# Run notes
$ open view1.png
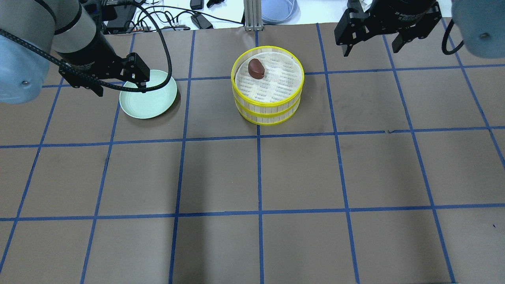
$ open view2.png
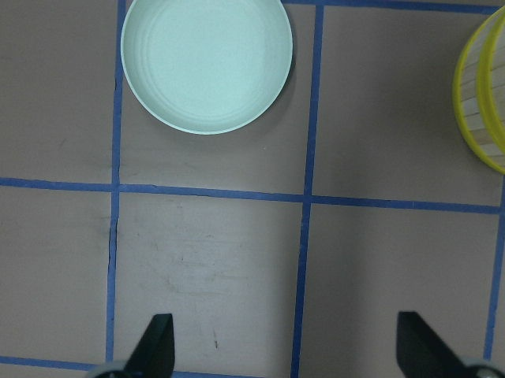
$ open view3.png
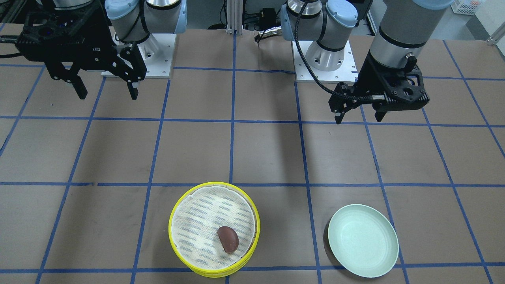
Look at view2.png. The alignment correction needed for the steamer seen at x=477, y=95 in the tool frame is 9 inches to the right and 5 inches up.
